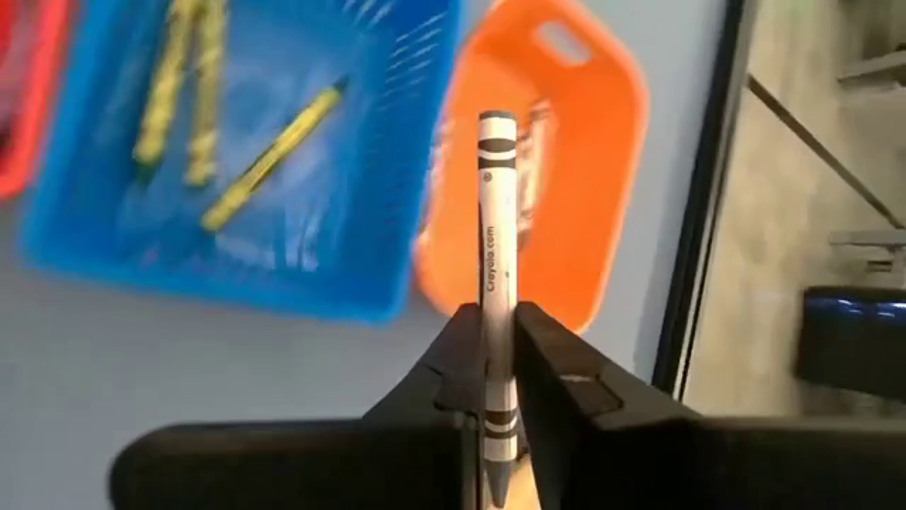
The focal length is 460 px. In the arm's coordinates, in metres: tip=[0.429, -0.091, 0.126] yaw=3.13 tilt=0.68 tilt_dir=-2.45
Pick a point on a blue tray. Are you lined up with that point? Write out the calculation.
Blue tray: at (306, 255)
Spot straight below the gripper: (380, 315)
Error right in the image ~ -0.014 m
Error up in the image ~ 0.024 m
Image right, in the arm's axes = (cos(yaw), sin(yaw)) = (cos(3.13), sin(3.13)) = (-1.000, 0.012)
Image up, in the arm's axes = (-sin(yaw), cos(yaw)) = (-0.012, -1.000)
Move = error right * image right + error up * image up = -0.014 * (-1.000, 0.012) + 0.024 * (-0.012, -1.000) = (0.014, -0.024) m
New position = tip + move = (0.429, -0.091) + (0.014, -0.024) = (0.443, -0.115) m
Distance to move = sqrt(0.014**2 + (-0.024)**2) = 0.028 m
Lined up (within 0.02 m)? 0.028 >= 0.02, so no
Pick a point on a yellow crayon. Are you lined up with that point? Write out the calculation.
Yellow crayon: at (297, 132)
Spot straight below the gripper: (380, 315)
Error right in the image ~ -0.022 m
Error up in the image ~ 0.077 m
Image right, in the arm's axes = (cos(yaw), sin(yaw)) = (cos(3.13), sin(3.13)) = (-1.000, 0.012)
Image up, in the arm's axes = (-sin(yaw), cos(yaw)) = (-0.012, -1.000)
Move = error right * image right + error up * image up = -0.022 * (-1.000, 0.012) + 0.077 * (-0.012, -1.000) = (0.021, -0.077) m
New position = tip + move = (0.429, -0.091) + (0.021, -0.077) = (0.450, -0.168) m
Distance to move = sqrt(0.021**2 + (-0.077)**2) = 0.080 m
Lined up (within 0.02 m)? 0.080 >= 0.02, so no
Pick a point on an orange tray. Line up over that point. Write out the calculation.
Orange tray: at (517, 71)
Spot straight below the gripper: (380, 315)
Error right in the image ~ 0.098 m
Error up in the image ~ 0.132 m
Image right, in the arm's axes = (cos(yaw), sin(yaw)) = (cos(3.13), sin(3.13)) = (-1.000, 0.012)
Image up, in the arm's axes = (-sin(yaw), cos(yaw)) = (-0.012, -1.000)
Move = error right * image right + error up * image up = 0.098 * (-1.000, 0.012) + 0.132 * (-0.012, -1.000) = (-0.100, -0.131) m
New position = tip + move = (0.429, -0.091) + (-0.100, -0.131) = (0.329, -0.222) m
Distance to move = sqrt((-0.100)**2 + (-0.131)**2) = 0.165 m
Lined up before the move (within 0.02 m)? 0.165 >= 0.02, so no
